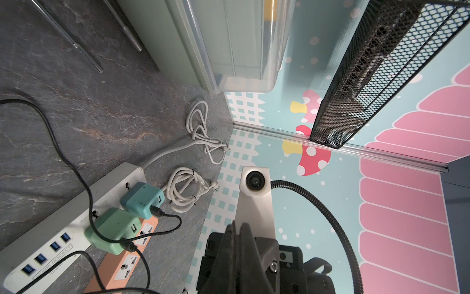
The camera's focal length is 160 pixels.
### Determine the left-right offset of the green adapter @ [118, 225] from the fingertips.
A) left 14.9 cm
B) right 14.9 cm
A

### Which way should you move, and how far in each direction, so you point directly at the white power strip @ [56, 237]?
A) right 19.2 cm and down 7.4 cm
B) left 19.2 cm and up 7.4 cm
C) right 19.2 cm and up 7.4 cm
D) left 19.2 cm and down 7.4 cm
D

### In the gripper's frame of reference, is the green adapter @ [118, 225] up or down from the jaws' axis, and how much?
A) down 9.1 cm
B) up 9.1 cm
A

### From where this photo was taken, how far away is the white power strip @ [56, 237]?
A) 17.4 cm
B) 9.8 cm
A

